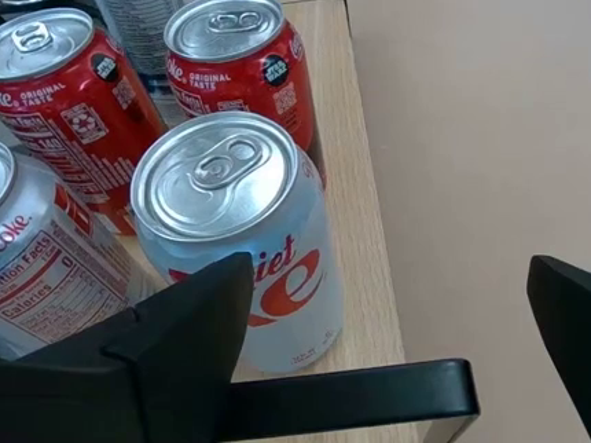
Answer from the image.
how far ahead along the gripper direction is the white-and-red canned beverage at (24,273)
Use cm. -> Around 4.6 centimetres forward.
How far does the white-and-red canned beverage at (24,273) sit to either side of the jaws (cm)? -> 13.0 centimetres to the left.
